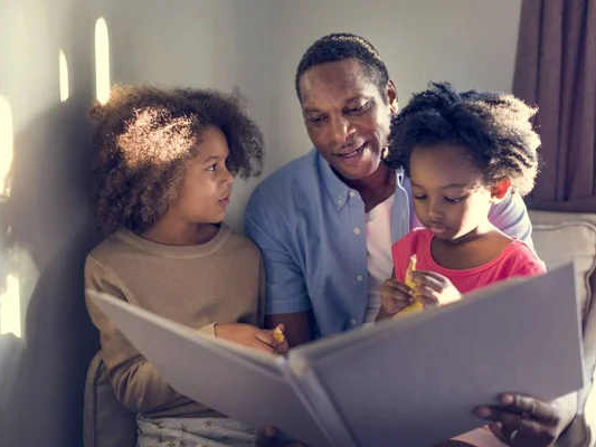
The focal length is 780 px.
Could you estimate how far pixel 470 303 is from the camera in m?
0.89

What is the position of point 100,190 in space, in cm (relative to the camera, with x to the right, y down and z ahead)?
(-39, -6, 151)

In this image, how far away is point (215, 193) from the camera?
153cm

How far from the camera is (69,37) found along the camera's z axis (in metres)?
1.46

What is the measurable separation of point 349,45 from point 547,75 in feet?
2.32

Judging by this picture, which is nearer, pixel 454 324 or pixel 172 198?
pixel 454 324

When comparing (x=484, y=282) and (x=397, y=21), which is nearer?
(x=484, y=282)

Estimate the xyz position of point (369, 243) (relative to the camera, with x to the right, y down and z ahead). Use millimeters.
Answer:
(160, 44, 1736)

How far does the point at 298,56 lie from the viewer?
230 cm

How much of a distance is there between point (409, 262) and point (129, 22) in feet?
2.55

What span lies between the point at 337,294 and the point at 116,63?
0.69m

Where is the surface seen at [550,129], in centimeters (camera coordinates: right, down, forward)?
(69, -26, 213)

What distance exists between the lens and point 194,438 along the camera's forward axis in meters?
1.43

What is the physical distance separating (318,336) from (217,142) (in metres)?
0.55

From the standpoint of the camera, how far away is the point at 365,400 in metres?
1.03

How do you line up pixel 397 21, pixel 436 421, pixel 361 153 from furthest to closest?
1. pixel 397 21
2. pixel 361 153
3. pixel 436 421

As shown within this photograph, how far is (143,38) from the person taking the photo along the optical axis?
1705mm

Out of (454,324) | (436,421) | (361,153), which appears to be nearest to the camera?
(454,324)

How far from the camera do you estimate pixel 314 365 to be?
0.93 metres

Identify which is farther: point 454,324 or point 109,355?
point 109,355

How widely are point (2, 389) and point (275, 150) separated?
121cm

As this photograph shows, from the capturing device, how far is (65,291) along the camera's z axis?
59.7 inches

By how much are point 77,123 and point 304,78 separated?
1.59 feet
